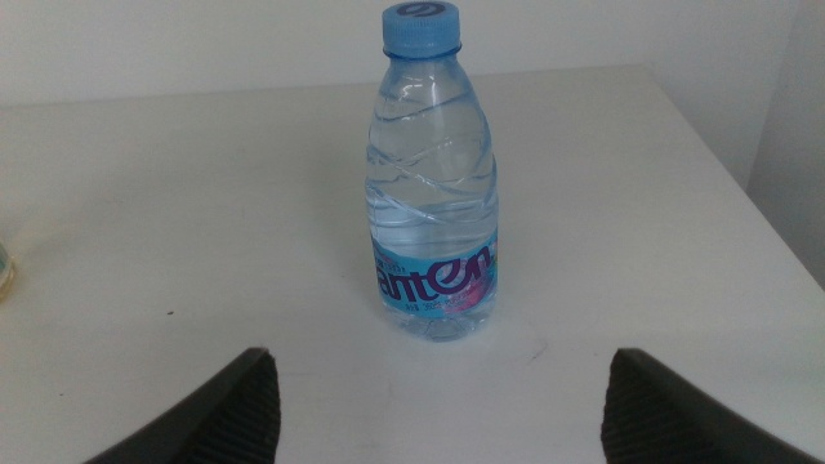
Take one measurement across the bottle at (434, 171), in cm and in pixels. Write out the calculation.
Real size ≈ 6.0 cm
Edge pixels: (368, 171), (495, 171)
Size in the image = 495 − 368 = 127 px
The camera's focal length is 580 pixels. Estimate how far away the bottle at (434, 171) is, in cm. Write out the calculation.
Distance = focal length × real size ÷ size in the image = 580 × 6.0 ÷ 127 = 27.4 cm
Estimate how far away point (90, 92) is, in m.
0.638
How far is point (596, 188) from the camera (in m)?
0.434
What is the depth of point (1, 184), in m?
0.493
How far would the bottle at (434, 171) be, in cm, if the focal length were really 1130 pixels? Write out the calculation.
Distance = focal length × real size ÷ size in the image = 1130 × 6.0 ÷ 127 = 53.4 cm
